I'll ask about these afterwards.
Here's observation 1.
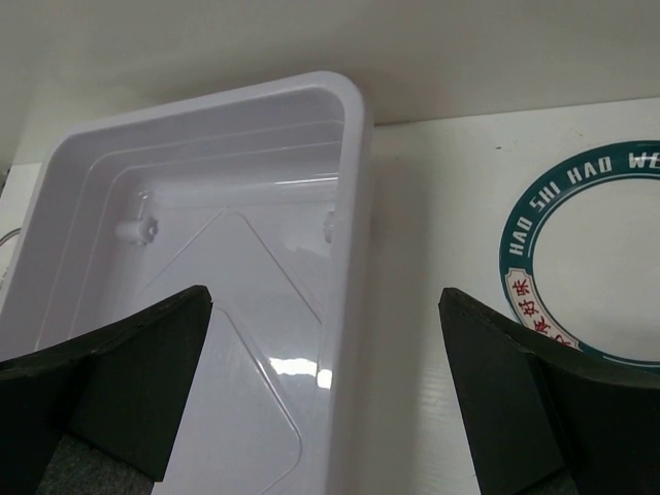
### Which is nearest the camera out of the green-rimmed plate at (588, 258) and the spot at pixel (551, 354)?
spot at pixel (551, 354)

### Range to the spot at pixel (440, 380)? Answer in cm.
31.8

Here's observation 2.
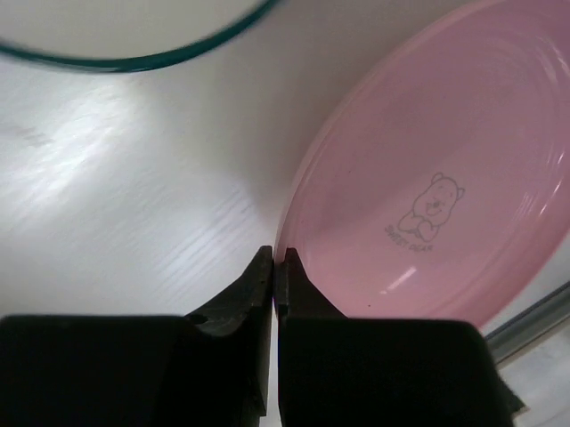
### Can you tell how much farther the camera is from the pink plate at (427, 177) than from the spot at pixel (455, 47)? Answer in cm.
2.8

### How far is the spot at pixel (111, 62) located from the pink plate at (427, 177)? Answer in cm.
14.1

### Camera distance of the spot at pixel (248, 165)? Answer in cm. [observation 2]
17.1

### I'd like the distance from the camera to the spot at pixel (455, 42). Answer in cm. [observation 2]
13.0

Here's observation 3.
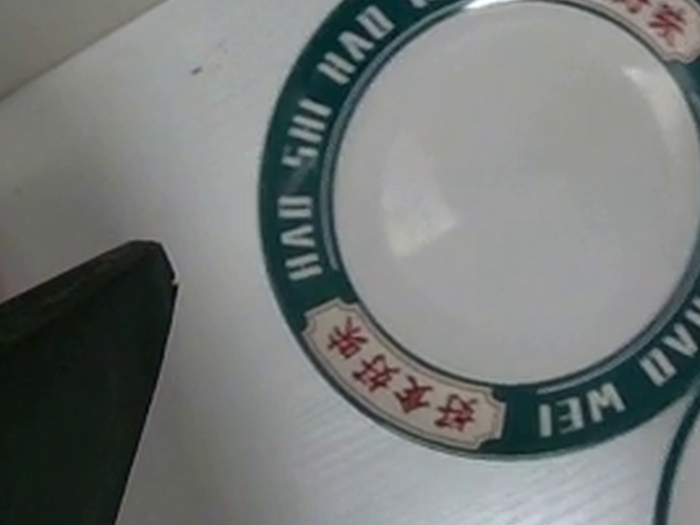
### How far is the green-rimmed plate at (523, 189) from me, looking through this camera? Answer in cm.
34.4

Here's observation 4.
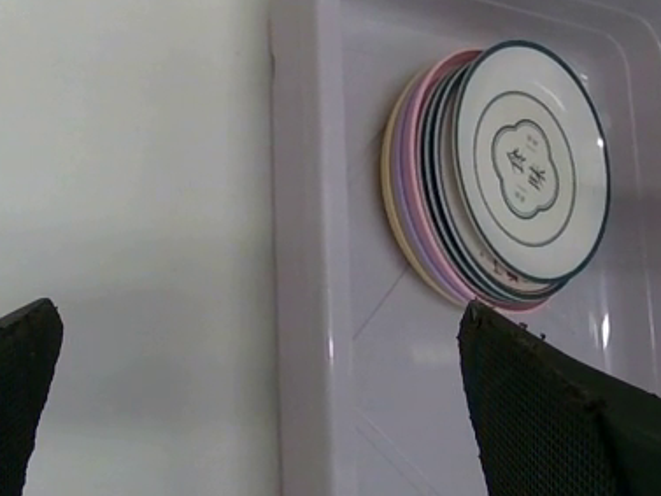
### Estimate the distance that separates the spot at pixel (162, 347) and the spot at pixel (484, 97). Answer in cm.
28.8

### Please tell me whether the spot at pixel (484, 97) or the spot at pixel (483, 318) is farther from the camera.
spot at pixel (484, 97)

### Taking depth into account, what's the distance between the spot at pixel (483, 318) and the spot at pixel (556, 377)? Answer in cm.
3.5

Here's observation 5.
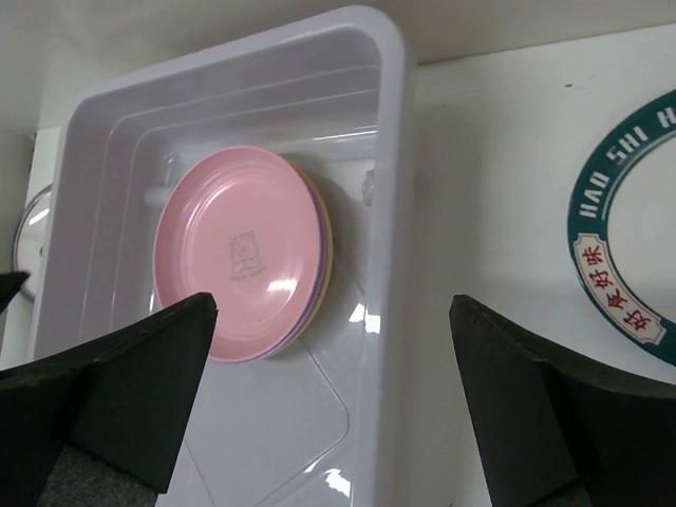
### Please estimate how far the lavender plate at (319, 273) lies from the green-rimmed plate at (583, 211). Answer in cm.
19.3

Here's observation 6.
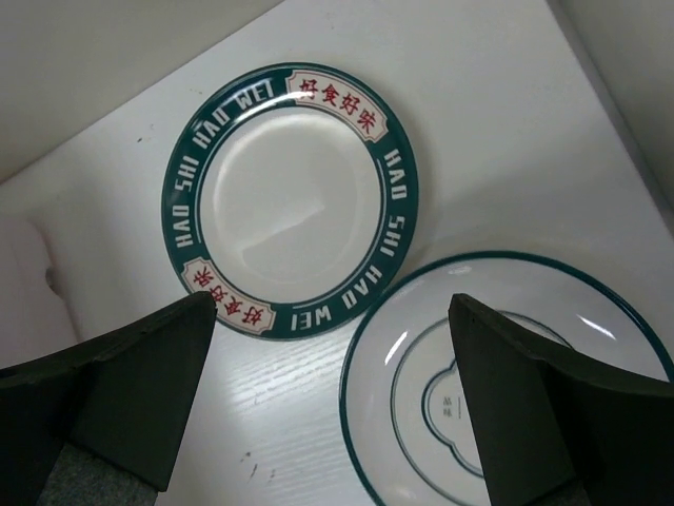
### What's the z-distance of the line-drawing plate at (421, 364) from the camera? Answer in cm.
25.0

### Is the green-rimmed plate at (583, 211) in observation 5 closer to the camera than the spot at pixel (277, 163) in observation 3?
yes

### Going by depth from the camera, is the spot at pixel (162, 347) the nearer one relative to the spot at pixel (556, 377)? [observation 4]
no

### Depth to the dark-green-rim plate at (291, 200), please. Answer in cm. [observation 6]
27.7

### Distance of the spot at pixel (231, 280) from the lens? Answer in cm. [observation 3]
39.2

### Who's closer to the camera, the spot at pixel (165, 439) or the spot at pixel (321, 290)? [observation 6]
spot at pixel (165, 439)

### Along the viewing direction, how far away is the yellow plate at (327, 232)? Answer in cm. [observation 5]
34.0

